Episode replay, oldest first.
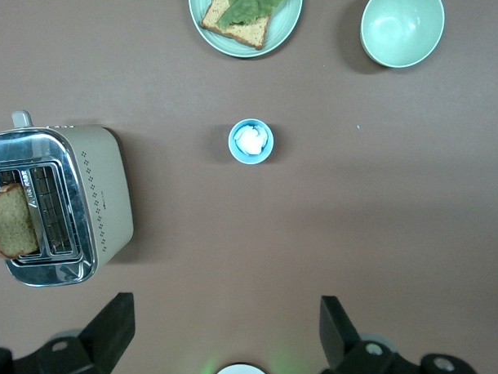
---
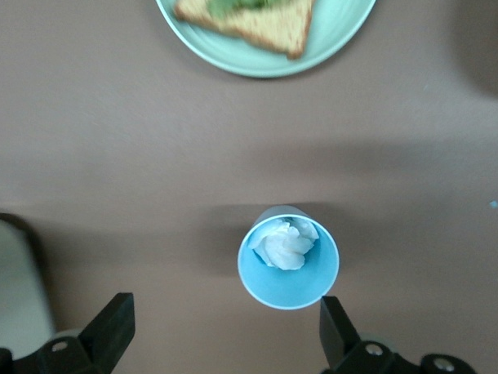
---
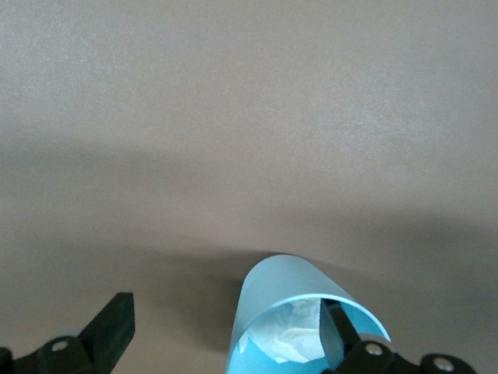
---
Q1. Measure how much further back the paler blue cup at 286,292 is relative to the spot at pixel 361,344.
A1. 37 millimetres

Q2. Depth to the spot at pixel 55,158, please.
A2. 199 millimetres

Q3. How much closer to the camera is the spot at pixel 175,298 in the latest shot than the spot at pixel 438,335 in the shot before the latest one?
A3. 117 millimetres

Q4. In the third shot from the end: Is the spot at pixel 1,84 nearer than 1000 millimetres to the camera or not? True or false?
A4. true

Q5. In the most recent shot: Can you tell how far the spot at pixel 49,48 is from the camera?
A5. 190 millimetres

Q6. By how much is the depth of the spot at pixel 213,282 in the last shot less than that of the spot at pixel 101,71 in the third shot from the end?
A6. 393 millimetres

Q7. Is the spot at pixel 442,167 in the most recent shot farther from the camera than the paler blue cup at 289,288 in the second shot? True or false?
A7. false

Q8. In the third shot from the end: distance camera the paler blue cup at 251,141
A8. 587 millimetres

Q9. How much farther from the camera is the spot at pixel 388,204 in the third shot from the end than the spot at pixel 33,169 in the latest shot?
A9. 444 millimetres

